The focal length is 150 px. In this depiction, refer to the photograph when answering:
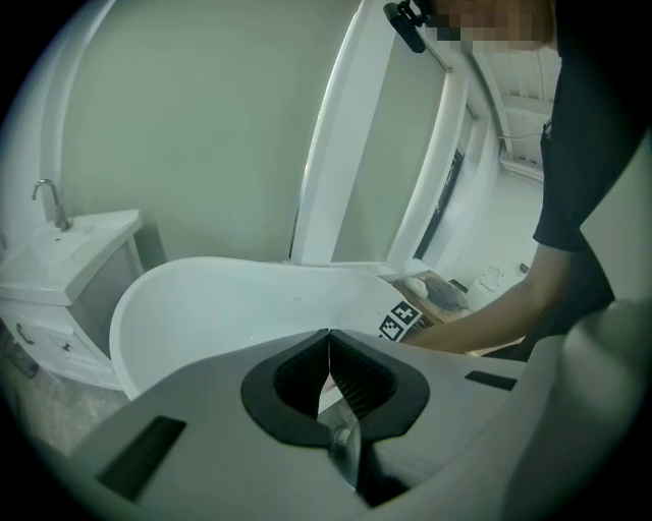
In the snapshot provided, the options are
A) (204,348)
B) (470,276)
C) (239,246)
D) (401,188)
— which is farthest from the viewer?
(470,276)

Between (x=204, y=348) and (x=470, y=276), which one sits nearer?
(x=204, y=348)

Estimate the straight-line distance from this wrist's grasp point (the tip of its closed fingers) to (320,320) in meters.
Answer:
1.06

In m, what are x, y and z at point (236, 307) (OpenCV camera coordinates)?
(-0.479, 0.272, 0.733)

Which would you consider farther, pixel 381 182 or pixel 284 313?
pixel 381 182

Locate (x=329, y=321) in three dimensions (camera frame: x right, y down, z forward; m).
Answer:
(0.020, 0.485, 1.113)

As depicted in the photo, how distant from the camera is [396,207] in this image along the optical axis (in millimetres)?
1270

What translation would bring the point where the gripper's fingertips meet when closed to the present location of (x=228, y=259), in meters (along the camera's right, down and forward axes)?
(-0.489, -0.038, 0.573)

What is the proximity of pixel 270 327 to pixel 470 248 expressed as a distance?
3.62 meters

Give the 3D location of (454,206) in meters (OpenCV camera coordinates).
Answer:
(1.691, -0.675, 1.645)

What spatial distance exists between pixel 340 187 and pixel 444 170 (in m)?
1.04

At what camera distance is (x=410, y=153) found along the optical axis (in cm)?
103.6

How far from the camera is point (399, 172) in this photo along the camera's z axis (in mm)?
1093

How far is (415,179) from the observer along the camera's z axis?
120.2 centimetres

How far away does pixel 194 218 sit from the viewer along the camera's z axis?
658 mm

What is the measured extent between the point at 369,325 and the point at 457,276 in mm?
2949

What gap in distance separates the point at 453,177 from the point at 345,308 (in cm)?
216.8

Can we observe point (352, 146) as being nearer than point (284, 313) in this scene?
Yes

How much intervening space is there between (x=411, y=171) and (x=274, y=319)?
156.4 cm

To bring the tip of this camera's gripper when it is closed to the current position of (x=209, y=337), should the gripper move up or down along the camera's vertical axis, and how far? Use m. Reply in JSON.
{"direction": "down", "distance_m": 0.336}

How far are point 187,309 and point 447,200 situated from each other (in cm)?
269.4

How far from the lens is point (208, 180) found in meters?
0.61

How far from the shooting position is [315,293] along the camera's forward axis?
997mm

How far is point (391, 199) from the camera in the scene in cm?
120.2

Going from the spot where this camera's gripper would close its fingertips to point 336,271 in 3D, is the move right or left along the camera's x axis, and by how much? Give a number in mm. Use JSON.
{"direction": "right", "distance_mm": 57}

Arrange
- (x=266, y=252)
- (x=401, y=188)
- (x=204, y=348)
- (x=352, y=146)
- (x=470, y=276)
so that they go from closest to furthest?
(x=204, y=348), (x=352, y=146), (x=266, y=252), (x=401, y=188), (x=470, y=276)

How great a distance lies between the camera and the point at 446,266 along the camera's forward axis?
2174 millimetres
